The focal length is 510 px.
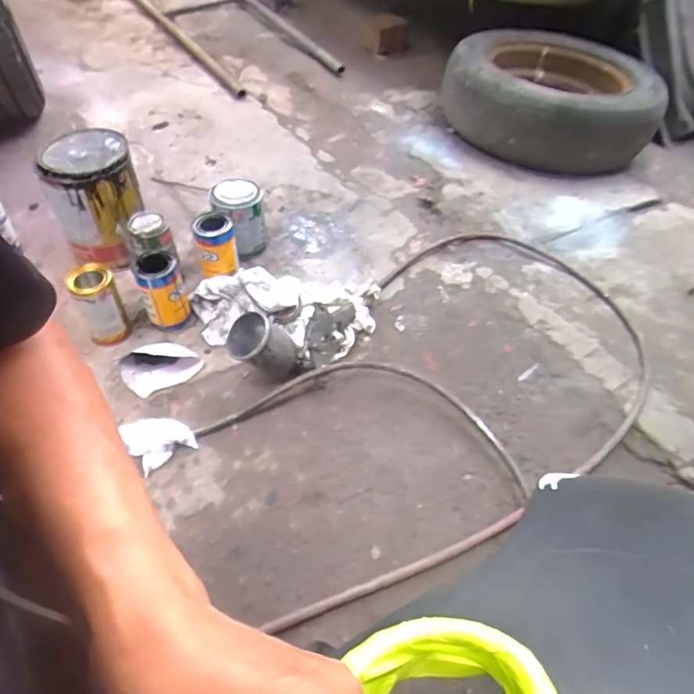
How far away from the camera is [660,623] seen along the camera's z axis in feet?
0.98

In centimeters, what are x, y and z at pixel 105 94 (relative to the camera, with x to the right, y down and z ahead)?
(-73.2, -76.6, 156.1)

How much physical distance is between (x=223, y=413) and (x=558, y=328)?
62.8 centimetres

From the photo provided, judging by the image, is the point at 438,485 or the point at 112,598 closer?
the point at 112,598

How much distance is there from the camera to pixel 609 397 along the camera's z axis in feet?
2.88

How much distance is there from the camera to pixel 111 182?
0.90 metres

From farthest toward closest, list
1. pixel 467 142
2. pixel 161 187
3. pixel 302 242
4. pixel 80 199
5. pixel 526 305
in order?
pixel 467 142 → pixel 161 187 → pixel 302 242 → pixel 526 305 → pixel 80 199

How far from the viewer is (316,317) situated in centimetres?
83.5

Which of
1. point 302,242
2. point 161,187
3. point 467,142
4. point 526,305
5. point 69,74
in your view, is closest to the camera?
point 526,305

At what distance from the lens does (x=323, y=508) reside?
0.74 m

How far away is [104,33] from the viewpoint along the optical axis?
73.23 inches

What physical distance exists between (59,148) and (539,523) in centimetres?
100.7

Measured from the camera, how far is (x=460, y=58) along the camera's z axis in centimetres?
146.3

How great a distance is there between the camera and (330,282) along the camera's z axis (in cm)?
101.1

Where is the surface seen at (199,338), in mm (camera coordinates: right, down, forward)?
(-259, -14, 904)

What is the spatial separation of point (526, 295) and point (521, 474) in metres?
0.40

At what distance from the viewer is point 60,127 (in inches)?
56.35

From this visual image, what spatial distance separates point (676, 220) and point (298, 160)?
0.93 m

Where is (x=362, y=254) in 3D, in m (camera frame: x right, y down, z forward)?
(0.032, -0.197, 1.093)

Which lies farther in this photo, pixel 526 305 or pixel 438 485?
pixel 526 305

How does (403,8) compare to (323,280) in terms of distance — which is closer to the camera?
(323,280)

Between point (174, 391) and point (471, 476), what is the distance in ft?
1.60

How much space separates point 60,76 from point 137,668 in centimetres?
183.6
